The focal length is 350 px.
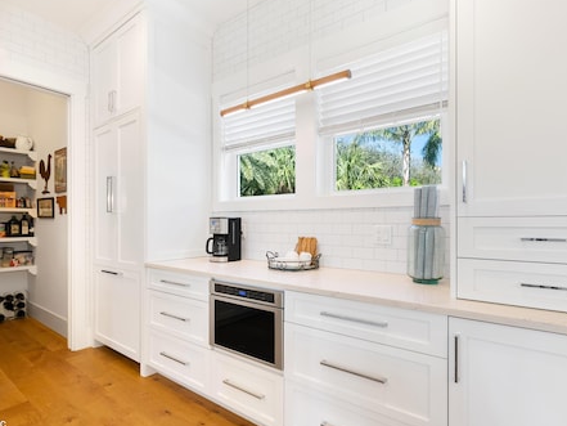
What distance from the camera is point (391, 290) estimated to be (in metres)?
1.63

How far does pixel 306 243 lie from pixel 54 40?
10.0 feet

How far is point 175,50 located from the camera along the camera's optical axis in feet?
9.74

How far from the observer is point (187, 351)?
7.95 feet

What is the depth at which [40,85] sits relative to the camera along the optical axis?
3.25 metres

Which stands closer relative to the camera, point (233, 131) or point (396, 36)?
point (396, 36)

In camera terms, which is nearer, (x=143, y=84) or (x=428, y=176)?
(x=428, y=176)

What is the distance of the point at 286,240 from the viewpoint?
106 inches

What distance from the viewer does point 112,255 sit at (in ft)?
10.3

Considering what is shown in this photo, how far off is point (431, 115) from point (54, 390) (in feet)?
10.4

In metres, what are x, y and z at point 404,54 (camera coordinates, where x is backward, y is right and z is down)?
(-2.08, 0.74, -0.96)

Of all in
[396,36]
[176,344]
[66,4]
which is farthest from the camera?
[66,4]

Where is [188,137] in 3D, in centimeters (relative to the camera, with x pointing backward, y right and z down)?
(-305, -82, -66)

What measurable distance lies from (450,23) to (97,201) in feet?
10.5

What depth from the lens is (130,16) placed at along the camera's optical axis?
2897 millimetres

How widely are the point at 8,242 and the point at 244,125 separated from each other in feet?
12.1

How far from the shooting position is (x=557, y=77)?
121 cm

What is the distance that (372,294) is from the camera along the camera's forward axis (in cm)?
154

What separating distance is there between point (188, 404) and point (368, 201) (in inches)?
70.6

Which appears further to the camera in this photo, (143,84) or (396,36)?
(143,84)

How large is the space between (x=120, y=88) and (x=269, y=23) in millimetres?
1399

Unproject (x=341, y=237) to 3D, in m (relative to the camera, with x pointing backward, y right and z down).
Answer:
(-2.36, 0.40, 0.17)

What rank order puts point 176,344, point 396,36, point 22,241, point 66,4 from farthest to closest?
1. point 22,241
2. point 66,4
3. point 176,344
4. point 396,36
